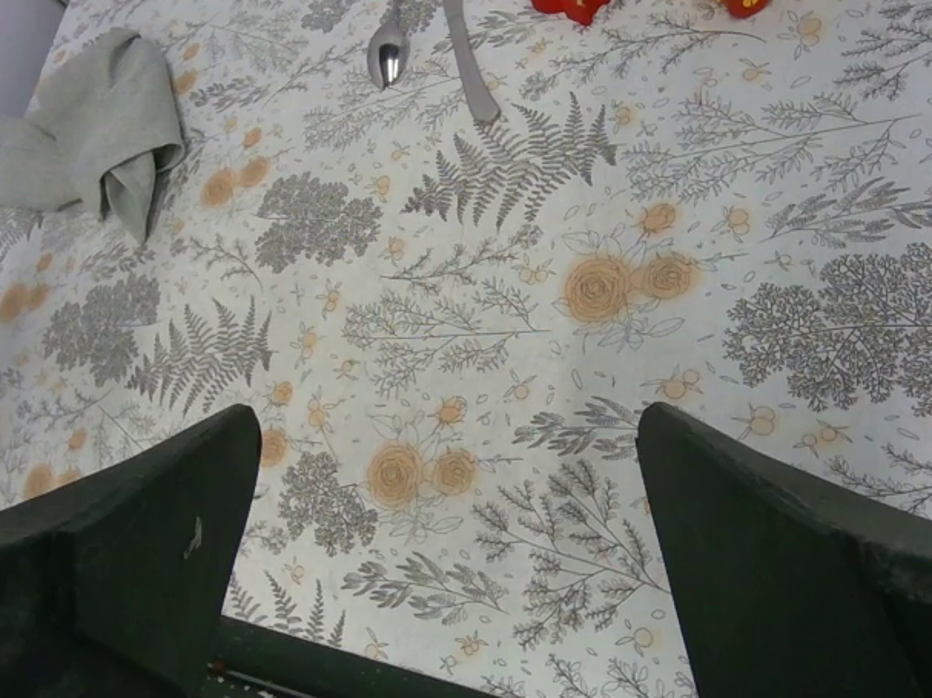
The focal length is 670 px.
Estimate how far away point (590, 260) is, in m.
0.411
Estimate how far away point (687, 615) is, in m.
0.121
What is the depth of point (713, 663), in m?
0.107
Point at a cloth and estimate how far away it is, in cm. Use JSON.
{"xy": [85, 152], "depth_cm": 67.2}
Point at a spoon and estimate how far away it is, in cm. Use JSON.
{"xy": [389, 45], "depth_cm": 54.5}
